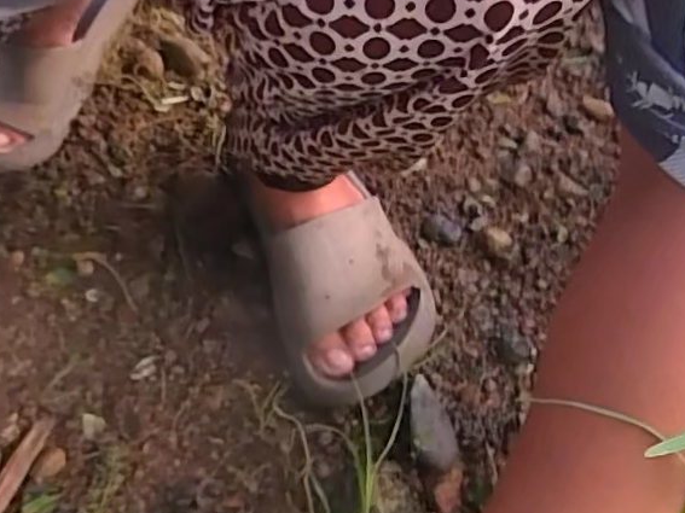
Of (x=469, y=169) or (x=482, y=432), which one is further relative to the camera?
(x=469, y=169)

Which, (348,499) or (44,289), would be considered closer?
(348,499)

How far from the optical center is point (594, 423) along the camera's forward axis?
0.827 feet

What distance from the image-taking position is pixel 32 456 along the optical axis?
49.1 cm

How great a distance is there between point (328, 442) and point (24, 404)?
0.214 m

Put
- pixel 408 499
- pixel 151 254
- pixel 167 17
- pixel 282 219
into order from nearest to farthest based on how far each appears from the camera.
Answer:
pixel 408 499 → pixel 282 219 → pixel 151 254 → pixel 167 17

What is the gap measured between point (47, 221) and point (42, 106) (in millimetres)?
106

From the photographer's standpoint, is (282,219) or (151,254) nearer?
(282,219)

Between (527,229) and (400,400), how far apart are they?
0.602ft

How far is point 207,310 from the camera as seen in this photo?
0.538m

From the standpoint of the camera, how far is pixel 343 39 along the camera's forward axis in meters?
0.218

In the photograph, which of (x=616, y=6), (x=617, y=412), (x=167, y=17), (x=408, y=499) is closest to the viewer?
(x=616, y=6)

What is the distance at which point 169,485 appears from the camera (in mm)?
480

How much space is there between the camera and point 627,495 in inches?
9.63

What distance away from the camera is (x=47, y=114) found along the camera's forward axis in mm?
635

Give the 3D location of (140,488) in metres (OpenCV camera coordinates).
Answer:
(-0.130, 0.150, 0.480)

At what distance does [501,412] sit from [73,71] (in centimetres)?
46.4

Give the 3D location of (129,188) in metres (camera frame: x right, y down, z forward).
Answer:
(-0.179, -0.058, 0.621)

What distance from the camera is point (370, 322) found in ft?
1.644

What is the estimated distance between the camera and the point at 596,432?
0.250m

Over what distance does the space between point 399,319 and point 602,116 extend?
287 millimetres

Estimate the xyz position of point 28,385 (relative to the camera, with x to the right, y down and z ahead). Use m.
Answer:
(-0.220, 0.091, 0.525)

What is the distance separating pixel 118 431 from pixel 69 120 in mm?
294
